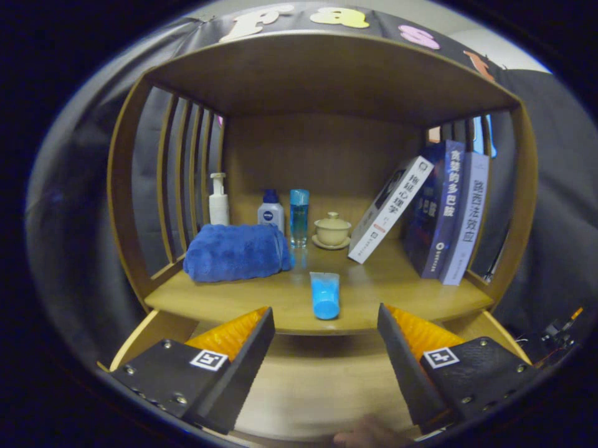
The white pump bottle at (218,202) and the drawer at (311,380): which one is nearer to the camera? That would be the drawer.
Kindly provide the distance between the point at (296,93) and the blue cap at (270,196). I get 0.258m.
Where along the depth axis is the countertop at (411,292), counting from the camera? The depth is 0.255m.
